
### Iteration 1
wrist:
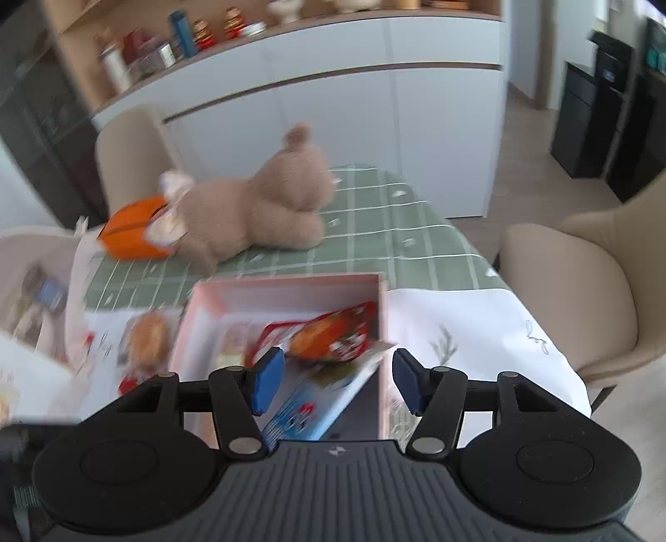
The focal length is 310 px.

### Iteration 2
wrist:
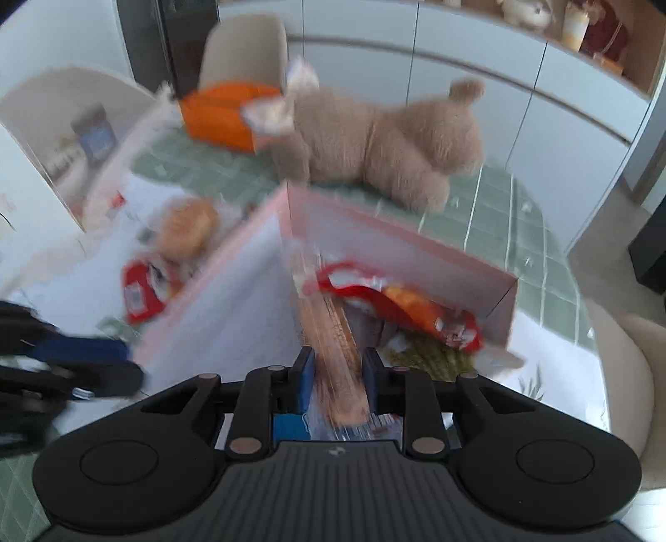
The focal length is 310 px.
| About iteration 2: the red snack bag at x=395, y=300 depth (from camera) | 18.8 centimeters |
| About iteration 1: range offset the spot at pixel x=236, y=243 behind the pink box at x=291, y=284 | 7.4 centimeters |
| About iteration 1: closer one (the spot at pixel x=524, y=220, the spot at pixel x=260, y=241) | the spot at pixel x=260, y=241 |
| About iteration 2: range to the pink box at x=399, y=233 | 22.3 centimeters |
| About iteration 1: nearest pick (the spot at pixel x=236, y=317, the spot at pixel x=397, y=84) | the spot at pixel x=236, y=317 |
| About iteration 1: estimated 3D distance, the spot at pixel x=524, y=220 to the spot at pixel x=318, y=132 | 109.7 centimeters |
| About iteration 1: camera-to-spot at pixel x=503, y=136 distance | 181.9 centimeters |
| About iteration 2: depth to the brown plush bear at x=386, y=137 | 27.7 centimeters |
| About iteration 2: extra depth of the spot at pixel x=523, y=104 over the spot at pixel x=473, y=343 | 59.2 centimeters |
